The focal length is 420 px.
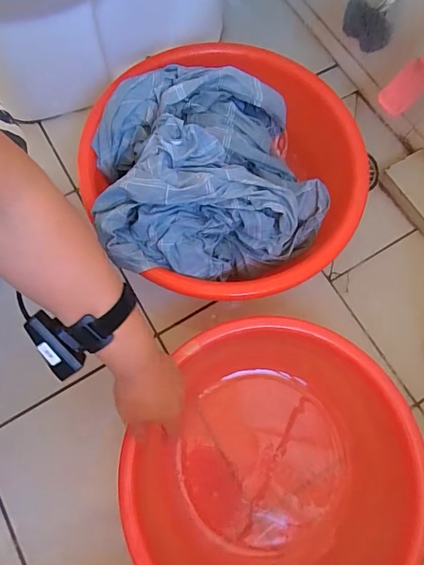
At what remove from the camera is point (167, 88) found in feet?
1.807

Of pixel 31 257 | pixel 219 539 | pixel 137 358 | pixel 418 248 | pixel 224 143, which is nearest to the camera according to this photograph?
pixel 31 257

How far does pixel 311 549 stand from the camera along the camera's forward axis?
1.928 ft

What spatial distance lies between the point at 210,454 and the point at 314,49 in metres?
0.855

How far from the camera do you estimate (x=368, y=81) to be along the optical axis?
0.804 m

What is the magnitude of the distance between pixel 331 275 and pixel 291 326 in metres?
0.195

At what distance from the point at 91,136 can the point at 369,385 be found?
53.2 centimetres

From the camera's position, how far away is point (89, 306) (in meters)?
0.373

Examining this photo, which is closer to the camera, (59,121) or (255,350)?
(255,350)

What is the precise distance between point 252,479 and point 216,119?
0.521m

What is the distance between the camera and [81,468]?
65.6 cm

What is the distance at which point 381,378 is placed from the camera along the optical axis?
57.4cm

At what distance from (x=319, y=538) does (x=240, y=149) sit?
0.534 m

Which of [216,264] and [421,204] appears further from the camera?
[421,204]

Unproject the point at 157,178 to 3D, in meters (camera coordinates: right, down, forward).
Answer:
(-0.068, -0.132, 0.503)

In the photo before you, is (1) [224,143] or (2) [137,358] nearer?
(2) [137,358]

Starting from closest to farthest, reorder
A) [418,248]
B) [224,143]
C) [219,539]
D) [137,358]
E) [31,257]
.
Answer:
1. [31,257]
2. [137,358]
3. [224,143]
4. [219,539]
5. [418,248]

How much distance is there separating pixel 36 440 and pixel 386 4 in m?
0.889

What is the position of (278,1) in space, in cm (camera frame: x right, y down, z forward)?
(14.7, -63.5, 88.6)

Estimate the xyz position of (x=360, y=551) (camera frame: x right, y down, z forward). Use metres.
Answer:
(0.188, 0.337, 0.566)

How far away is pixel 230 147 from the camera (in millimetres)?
560

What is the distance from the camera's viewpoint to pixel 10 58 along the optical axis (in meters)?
0.668

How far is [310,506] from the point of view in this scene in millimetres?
612
